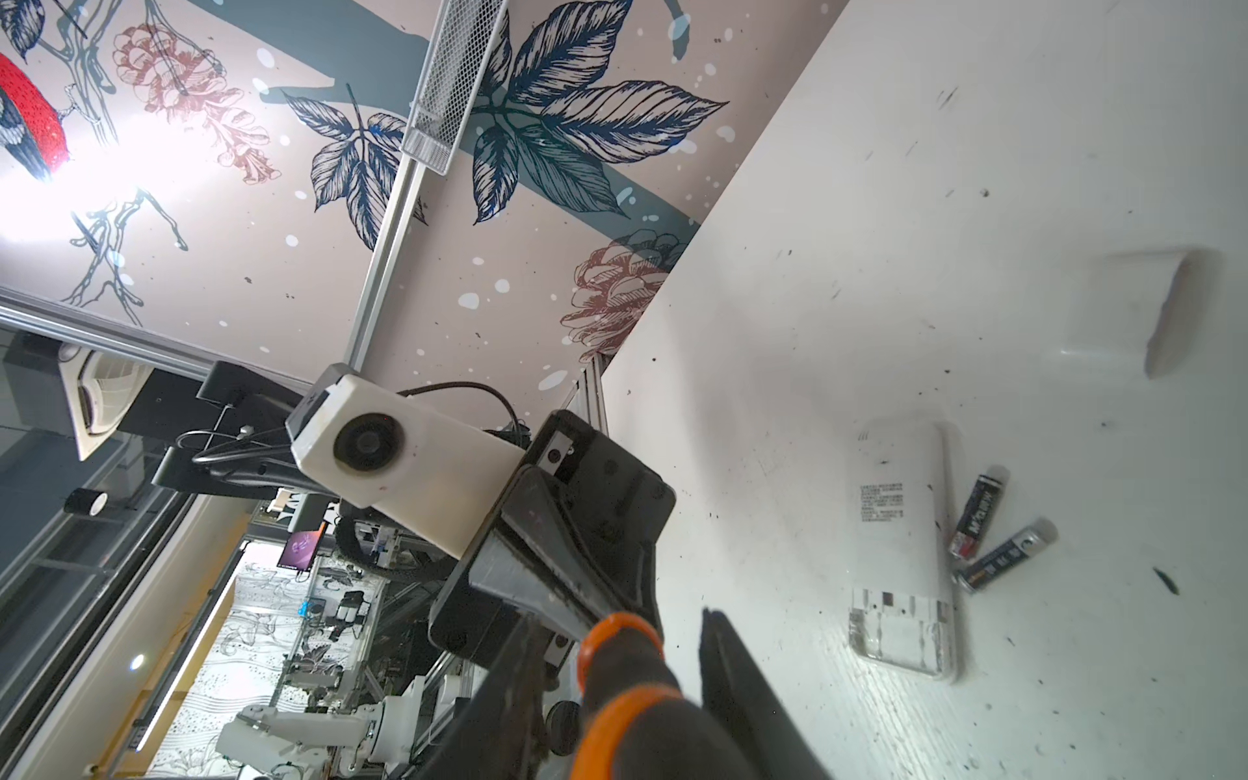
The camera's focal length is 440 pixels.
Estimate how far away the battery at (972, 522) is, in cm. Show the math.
True span ≈ 4.3 cm
Opposite edges: (958, 557), (993, 477)
Apparent span = sqrt((993 - 958)^2 + (557 - 477)^2) = 87 px
Depth = focal length * true span / apparent span = 440 * 4.3 / 87 = 21.7 cm
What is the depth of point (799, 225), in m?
0.430
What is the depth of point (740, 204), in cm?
53.8
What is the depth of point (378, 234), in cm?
60.7
